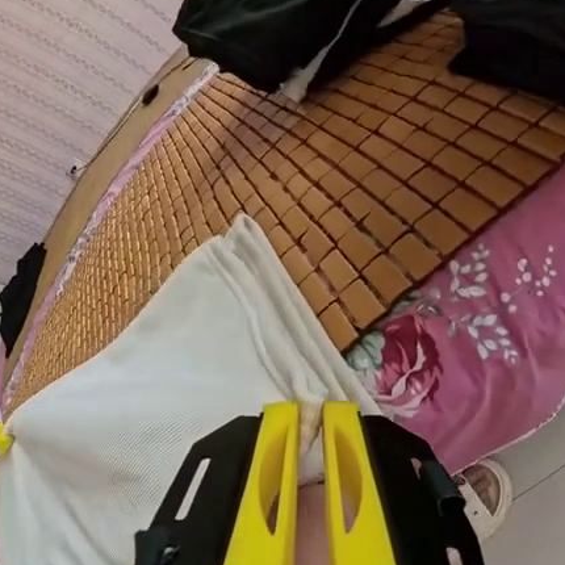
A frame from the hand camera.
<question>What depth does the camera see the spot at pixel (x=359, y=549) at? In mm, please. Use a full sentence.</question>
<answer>Relative to the camera, the spot at pixel (x=359, y=549) sits at a depth of 57 mm.</answer>
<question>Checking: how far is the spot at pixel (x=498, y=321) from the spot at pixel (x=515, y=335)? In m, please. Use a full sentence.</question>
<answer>The segment joining the spot at pixel (x=498, y=321) and the spot at pixel (x=515, y=335) has a length of 0.017 m.</answer>
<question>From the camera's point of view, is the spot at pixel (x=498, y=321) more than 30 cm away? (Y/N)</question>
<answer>N</answer>
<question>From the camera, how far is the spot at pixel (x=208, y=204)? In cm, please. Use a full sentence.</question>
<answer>The spot at pixel (x=208, y=204) has a depth from the camera of 53.1 cm.</answer>
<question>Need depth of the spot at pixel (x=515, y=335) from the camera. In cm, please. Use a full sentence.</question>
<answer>The z-distance from the camera to the spot at pixel (x=515, y=335) is 22.3 cm.</answer>
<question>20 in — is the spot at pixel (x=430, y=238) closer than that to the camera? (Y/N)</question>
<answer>Y</answer>
